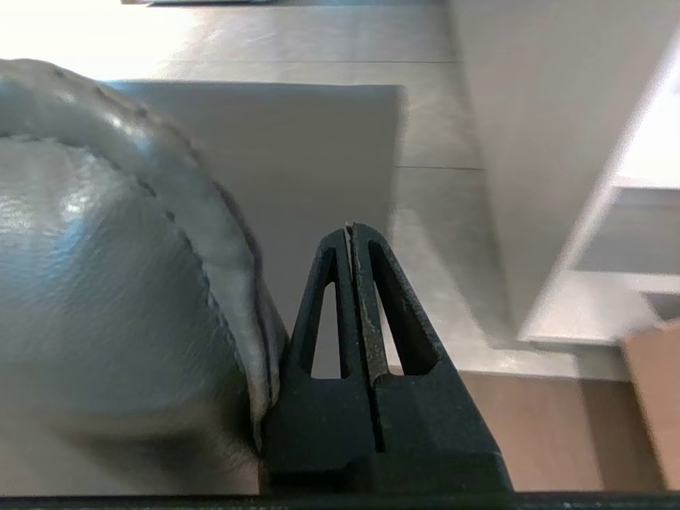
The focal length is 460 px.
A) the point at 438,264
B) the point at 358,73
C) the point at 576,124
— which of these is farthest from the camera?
the point at 358,73

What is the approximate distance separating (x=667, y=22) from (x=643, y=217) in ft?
2.08

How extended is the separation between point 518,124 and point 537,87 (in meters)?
0.11

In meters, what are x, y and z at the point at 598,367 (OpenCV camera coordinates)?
(0.488, 0.214, 0.884)

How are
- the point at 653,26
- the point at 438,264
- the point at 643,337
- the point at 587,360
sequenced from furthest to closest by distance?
the point at 438,264 → the point at 587,360 → the point at 643,337 → the point at 653,26

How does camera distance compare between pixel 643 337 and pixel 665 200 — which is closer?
pixel 643 337

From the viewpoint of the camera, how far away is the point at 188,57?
5.843 feet

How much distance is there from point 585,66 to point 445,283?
51.5cm

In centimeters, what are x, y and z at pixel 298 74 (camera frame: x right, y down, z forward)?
(-15.4, -66.7, 167.2)

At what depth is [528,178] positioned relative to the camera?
0.85 meters

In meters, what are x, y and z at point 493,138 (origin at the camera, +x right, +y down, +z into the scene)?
(0.378, -0.289, 1.148)

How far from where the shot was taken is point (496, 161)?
1.10m

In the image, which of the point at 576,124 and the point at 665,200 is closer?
the point at 576,124

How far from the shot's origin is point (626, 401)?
844 mm

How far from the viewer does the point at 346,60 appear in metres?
1.73

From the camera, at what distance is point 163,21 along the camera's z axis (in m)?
2.02

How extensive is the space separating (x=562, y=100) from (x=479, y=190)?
0.52 m

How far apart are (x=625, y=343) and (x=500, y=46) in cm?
75.4

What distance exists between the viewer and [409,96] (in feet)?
5.06

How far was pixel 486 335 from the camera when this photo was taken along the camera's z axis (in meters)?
0.94

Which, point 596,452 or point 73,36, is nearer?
point 596,452

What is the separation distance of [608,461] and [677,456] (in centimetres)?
15.7

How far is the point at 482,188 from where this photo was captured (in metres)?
1.23
